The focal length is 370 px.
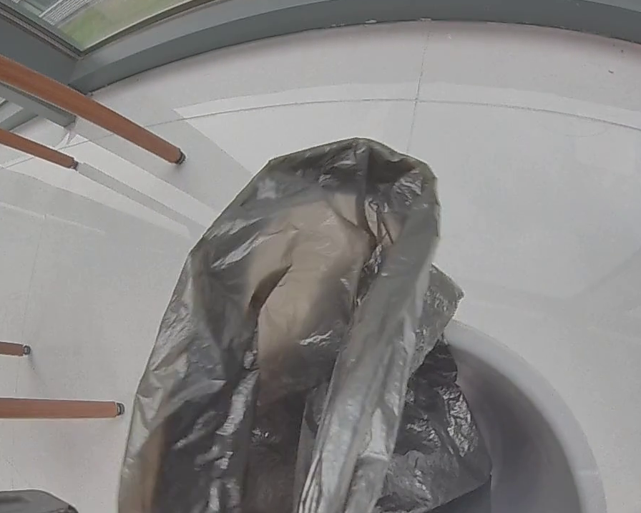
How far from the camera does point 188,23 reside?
0.588 metres

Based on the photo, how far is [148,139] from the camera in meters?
0.517

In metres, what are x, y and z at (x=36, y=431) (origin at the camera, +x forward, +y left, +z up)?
(0.586, 0.592, -0.326)

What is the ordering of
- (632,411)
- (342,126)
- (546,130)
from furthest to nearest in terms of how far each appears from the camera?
(342,126)
(546,130)
(632,411)

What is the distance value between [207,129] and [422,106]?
0.317 metres

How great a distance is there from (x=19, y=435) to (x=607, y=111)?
3.756 ft

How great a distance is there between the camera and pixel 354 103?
47.7 centimetres

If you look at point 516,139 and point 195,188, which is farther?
point 195,188

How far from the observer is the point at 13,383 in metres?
0.660

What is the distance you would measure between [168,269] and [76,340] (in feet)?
0.842

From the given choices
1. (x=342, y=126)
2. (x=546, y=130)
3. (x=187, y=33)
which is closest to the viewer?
(x=546, y=130)

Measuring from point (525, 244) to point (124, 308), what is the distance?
55.6 centimetres

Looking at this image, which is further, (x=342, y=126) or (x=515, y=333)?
(x=342, y=126)

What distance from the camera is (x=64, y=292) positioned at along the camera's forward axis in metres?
0.636

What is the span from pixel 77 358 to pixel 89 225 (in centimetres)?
24.8

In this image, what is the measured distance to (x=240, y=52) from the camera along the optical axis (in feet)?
1.929

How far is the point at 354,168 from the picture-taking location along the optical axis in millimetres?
111

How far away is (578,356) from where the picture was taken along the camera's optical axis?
0.307 meters

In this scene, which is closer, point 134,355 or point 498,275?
point 498,275

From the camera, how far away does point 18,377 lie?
25.83 inches

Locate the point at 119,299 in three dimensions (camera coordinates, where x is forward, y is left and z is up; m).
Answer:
(0.557, 0.324, -0.057)

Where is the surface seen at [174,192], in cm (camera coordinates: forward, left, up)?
(56.3, 22.1, 10.5)

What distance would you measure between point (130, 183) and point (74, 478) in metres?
0.541
